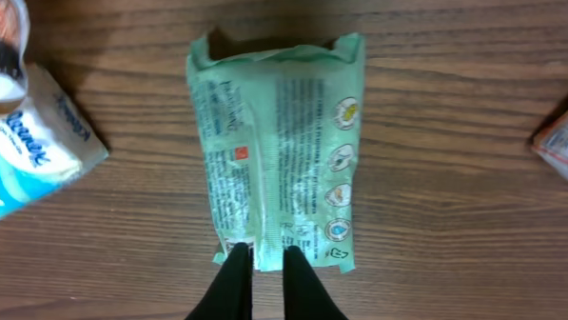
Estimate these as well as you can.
- Gripper aimed at the packet at [277, 97], within 2.6 centimetres?
A: No B: Yes
- A
- After going 1.8 centimetres forward, am I still short of the packet at [277, 97]?
A: No B: Yes
- B
